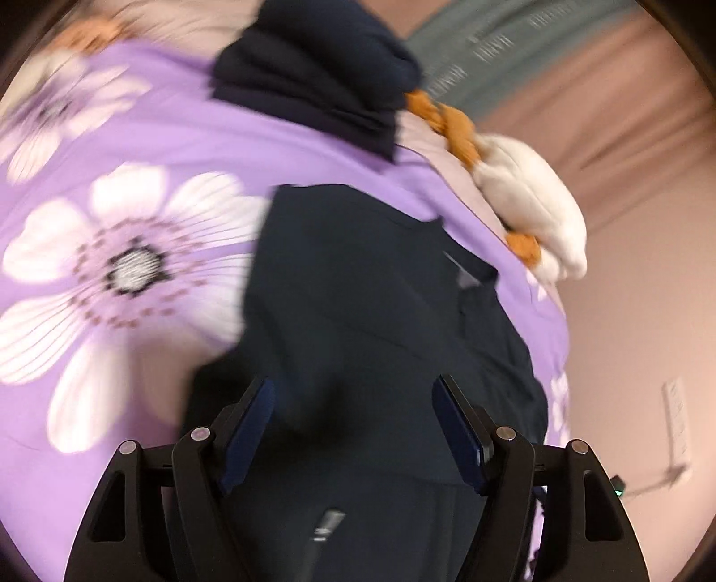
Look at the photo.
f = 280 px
Question: The surface at 213,109 further away than the surface at 575,247?
Answer: No.

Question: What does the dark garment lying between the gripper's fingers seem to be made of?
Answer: It seems to be made of soft fabric.

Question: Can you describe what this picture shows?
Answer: A two-fingered black gripper is held over a dark garment spread on a purple bedspread with large white flowers, with a stack of folded dark clothes and a white and orange plush toy nearby.

Question: What's the distance between the large dark navy garment @ 371,286 and the surface at 213,109?
Answer: About 28.9 centimetres.

